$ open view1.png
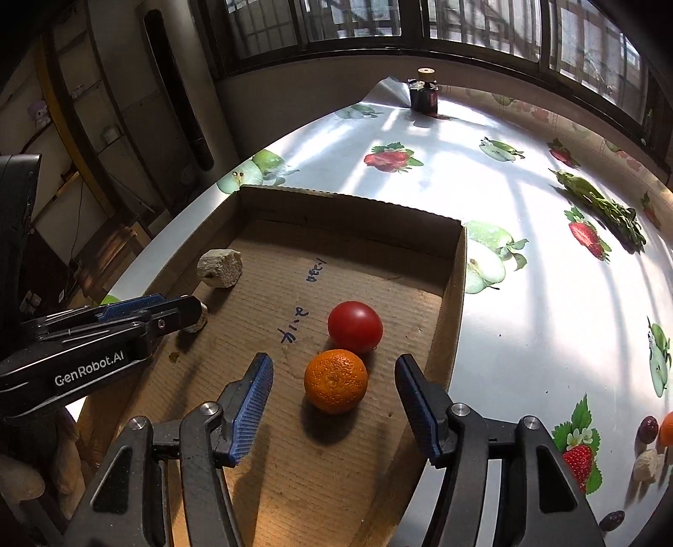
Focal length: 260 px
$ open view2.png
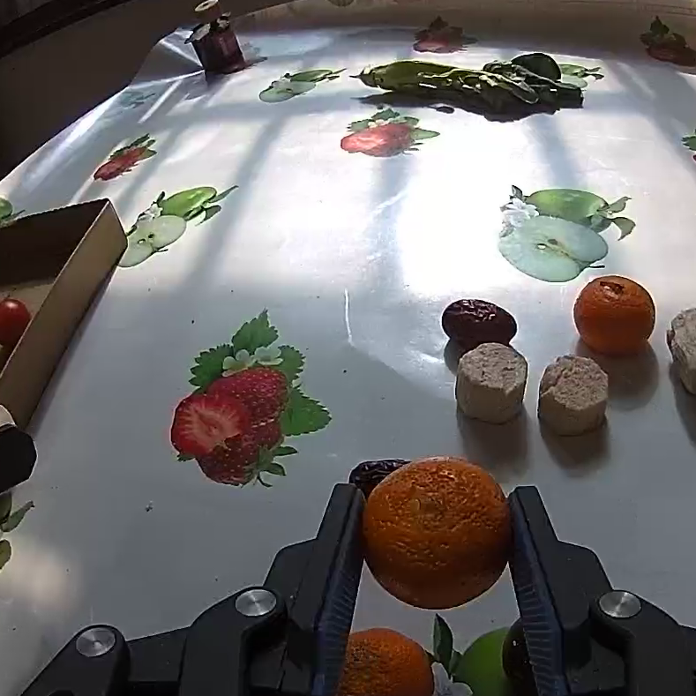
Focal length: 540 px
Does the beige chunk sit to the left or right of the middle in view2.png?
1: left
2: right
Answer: 2
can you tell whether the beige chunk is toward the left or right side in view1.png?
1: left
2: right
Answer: 1
